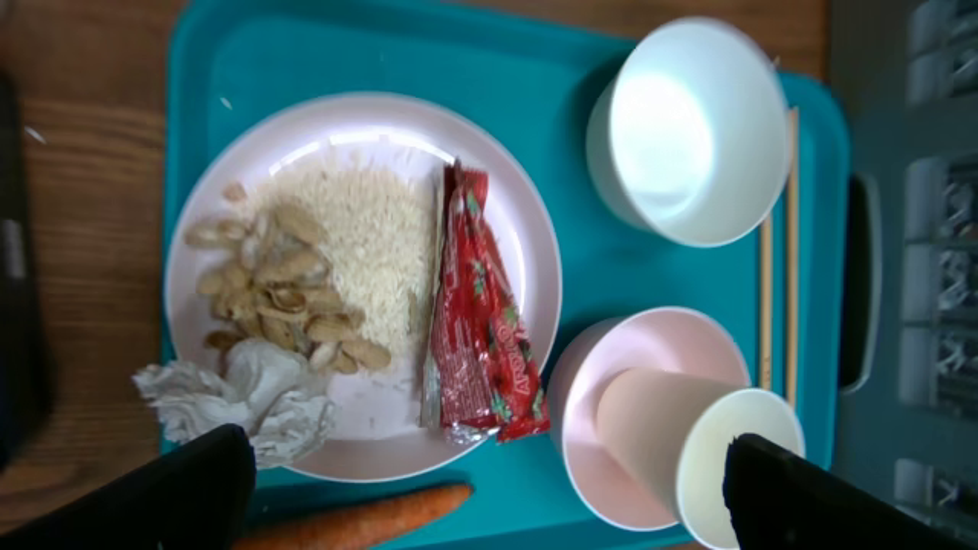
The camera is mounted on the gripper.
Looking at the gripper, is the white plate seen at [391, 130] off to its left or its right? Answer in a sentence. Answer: For alignment with the white plate seen at [391, 130], the direction of travel is left.
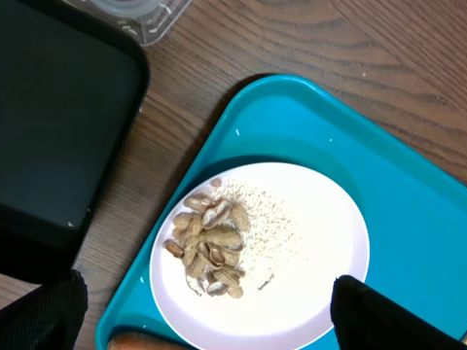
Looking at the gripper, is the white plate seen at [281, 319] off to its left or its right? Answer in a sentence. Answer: For alignment with the white plate seen at [281, 319], the direction of travel is right.
